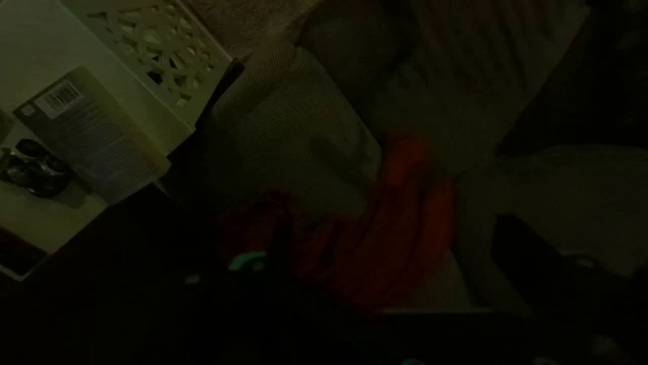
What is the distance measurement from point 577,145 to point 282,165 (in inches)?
28.48

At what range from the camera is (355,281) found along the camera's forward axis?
0.72m

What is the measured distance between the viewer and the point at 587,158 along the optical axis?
2.813 ft

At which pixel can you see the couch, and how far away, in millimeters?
(291,136), 683 millimeters

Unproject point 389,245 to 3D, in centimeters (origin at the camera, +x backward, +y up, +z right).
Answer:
(-75.6, -12.4, 12.6)

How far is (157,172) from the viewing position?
54.4 centimetres

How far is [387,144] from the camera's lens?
866 mm

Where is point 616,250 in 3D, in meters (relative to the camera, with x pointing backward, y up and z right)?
(-0.681, -0.121, 0.531)

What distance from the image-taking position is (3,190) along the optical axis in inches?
21.68

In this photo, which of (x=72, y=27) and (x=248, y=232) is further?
(x=248, y=232)

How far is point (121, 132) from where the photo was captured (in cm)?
51.0

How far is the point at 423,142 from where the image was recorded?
891mm

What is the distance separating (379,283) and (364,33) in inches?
20.97

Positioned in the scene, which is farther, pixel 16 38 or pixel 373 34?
pixel 373 34

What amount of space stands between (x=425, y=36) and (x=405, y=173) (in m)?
0.32

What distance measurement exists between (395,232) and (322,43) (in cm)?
43.0

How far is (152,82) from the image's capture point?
53.9cm

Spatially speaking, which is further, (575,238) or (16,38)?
(575,238)
